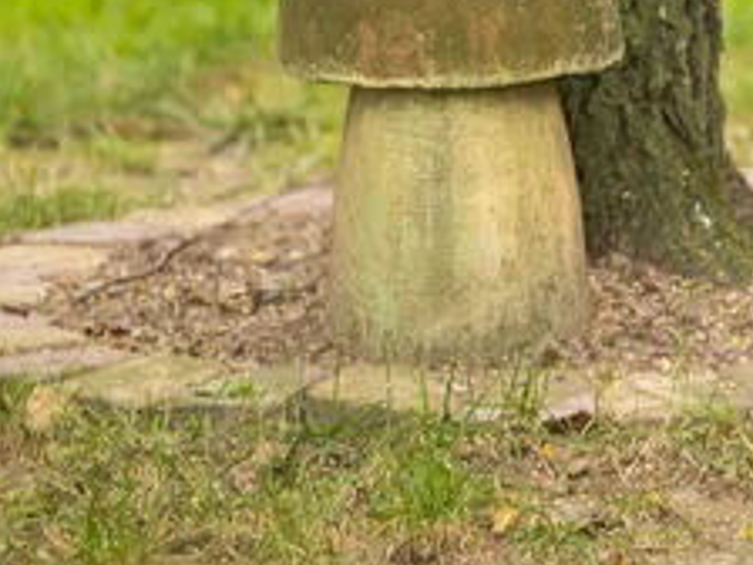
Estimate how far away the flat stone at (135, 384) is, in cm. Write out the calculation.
Endpoints: (74, 382), (210, 382)
Actual size ≈ 17.5 cm
Size in the image = 210 - 74 = 136 px
Focal length ≈ 5340 px
Depth = focal length * actual size / size in the image = 5340 * 17.5 / 136 = 687.1 cm
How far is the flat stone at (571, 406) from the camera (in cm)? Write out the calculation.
Endpoints: (539, 409), (596, 409)
Actual size ≈ 7.2 cm
Size in the image = 596 - 539 = 57 px
Depth = focal length * actual size / size in the image = 5340 * 7.2 / 57 = 674.5 cm
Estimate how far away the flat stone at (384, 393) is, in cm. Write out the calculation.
Endpoints: (305, 388), (450, 394)
Actual size ≈ 18.3 cm
Size in the image = sqrt((450 - 305)^2 + (394 - 388)^2) = 145 px
Depth = focal length * actual size / size in the image = 5340 * 18.3 / 145 = 673.9 cm
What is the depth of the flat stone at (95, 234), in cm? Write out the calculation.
Endpoints: (22, 243), (163, 232)
Actual size ≈ 22.0 cm
Size in the image = sqrt((163 - 22)^2 + (243 - 232)^2) = 141 px
Depth = focal length * actual size / size in the image = 5340 * 22.0 / 141 = 833.2 cm
